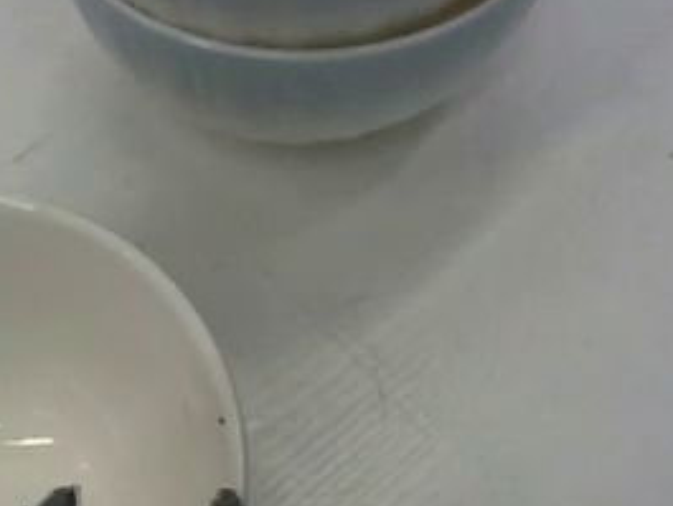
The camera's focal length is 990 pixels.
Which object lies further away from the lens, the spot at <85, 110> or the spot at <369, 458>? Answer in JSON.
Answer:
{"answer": "spot at <85, 110>"}
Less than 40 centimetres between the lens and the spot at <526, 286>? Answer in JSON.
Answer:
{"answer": true}
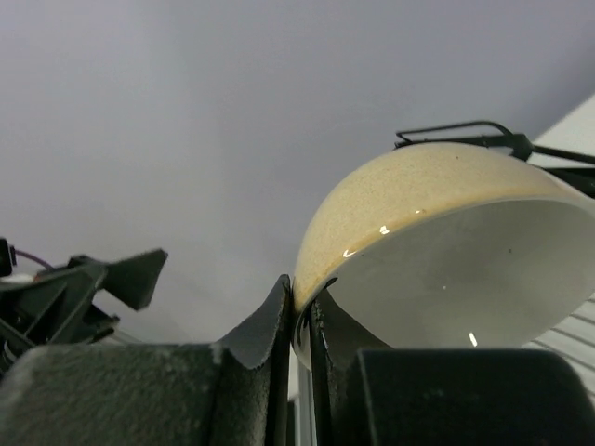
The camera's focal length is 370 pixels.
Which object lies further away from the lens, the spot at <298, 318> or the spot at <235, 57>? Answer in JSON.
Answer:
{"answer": "spot at <235, 57>"}
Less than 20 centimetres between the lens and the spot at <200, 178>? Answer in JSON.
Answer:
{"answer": false}
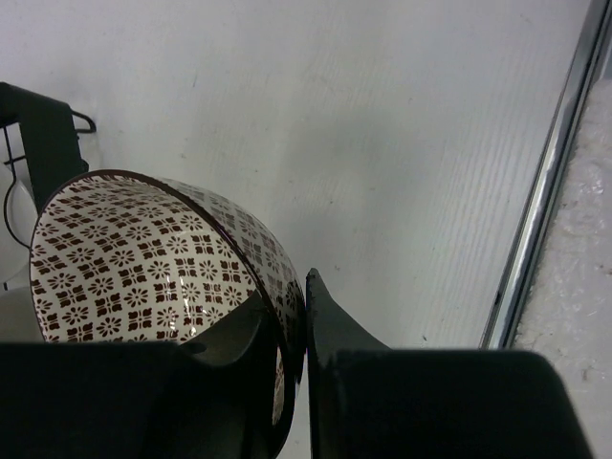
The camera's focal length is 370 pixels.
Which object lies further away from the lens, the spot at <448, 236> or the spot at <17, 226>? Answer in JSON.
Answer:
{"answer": "spot at <17, 226>"}
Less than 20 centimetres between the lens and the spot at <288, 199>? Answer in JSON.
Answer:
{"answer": false}
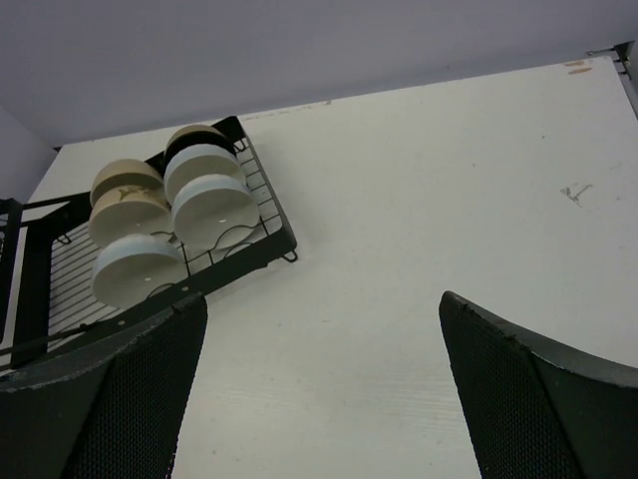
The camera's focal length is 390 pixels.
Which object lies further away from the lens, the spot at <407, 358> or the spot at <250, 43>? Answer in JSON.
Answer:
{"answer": "spot at <250, 43>"}
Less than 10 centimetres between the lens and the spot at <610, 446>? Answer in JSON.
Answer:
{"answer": true}
